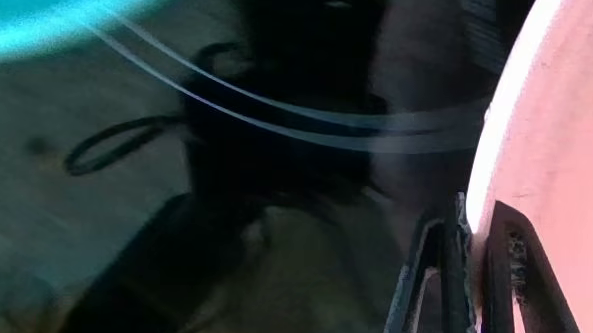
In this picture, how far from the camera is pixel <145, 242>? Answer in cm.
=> The camera is 17.2 cm from pixel <145, 242>.
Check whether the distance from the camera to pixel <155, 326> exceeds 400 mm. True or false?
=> false
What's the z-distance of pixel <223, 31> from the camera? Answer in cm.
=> It's about 15.6 cm away.
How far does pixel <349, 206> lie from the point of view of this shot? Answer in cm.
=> I'd say 17.2 cm.
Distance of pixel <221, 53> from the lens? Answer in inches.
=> Looks like 6.2 in.
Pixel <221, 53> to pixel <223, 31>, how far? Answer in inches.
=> Straight line: 0.2 in.
